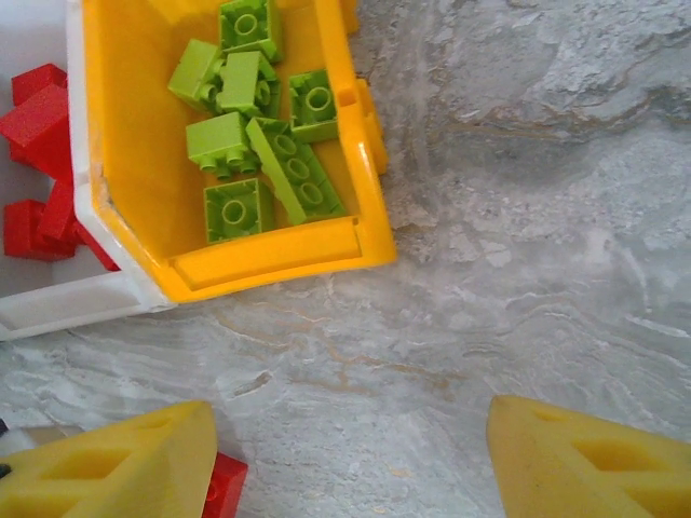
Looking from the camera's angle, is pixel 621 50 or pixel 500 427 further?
pixel 621 50

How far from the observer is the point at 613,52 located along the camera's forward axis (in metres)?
0.210

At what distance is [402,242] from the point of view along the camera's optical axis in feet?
0.736

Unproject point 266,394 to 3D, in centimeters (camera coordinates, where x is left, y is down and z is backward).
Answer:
(4.5, 7.4, -23.2)

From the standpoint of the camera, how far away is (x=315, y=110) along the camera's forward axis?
216 mm

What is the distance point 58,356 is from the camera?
0.890 feet

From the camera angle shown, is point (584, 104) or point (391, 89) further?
point (391, 89)

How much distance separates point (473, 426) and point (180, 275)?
16.0cm

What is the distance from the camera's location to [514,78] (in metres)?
0.221

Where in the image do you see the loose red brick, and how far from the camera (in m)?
[221, 486], 0.210 m

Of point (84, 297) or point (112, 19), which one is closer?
point (112, 19)

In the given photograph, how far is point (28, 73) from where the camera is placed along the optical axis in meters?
0.264

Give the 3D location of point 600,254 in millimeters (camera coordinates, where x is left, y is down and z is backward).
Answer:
(-121, -3, -199)

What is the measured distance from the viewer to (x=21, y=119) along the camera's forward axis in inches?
8.59

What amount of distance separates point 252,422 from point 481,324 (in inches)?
5.29

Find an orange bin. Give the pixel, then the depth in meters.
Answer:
[270,254], 0.199 meters

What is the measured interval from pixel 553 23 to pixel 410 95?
81 mm

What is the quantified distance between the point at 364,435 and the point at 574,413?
0.153m

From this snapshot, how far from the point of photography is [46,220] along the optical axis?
9.59 inches
